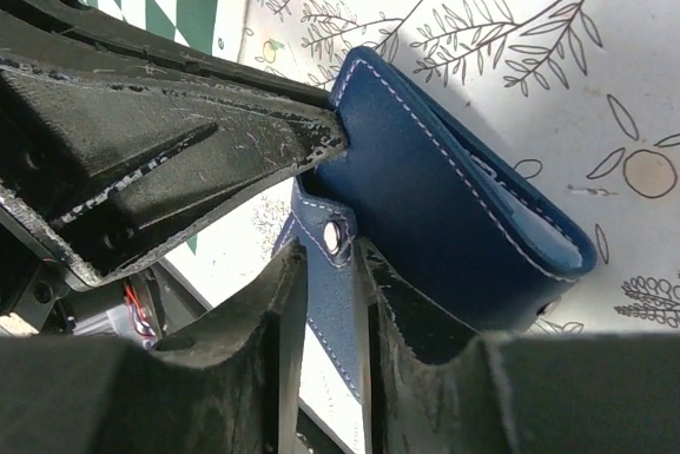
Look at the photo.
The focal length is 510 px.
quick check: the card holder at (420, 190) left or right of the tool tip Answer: right
